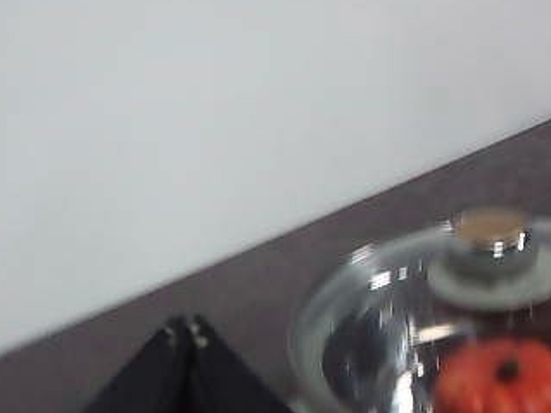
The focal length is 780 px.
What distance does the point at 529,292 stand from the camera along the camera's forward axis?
16.58 inches

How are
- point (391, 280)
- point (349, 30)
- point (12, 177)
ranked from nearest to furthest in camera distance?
point (391, 280) → point (12, 177) → point (349, 30)

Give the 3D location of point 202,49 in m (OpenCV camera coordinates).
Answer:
(-0.078, -0.170, 0.841)

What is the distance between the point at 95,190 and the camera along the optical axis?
0.829 meters

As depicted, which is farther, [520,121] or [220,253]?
[520,121]

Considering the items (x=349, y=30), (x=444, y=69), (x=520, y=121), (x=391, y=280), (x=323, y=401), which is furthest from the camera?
(x=520, y=121)

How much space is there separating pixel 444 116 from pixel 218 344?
0.952 metres

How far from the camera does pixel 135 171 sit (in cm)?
84.7

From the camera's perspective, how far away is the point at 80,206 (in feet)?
2.707

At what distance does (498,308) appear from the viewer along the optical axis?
42.0 cm

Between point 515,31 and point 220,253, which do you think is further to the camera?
point 515,31

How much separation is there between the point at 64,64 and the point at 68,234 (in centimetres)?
18.3

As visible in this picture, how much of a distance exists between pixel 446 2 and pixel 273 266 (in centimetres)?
38.9

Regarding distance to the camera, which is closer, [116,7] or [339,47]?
[116,7]

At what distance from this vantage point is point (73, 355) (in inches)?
31.10

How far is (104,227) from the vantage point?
847 millimetres

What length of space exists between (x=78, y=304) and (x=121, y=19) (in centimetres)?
31.6

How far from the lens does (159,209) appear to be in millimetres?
876

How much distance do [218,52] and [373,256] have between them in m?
0.391

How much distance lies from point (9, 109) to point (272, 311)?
0.332 m

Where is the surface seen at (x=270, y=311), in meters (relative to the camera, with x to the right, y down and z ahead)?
(-0.006, 0.106, 0.795)

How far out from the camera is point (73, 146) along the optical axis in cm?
80.1

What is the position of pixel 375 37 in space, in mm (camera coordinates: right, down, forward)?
(118, -201, 943)
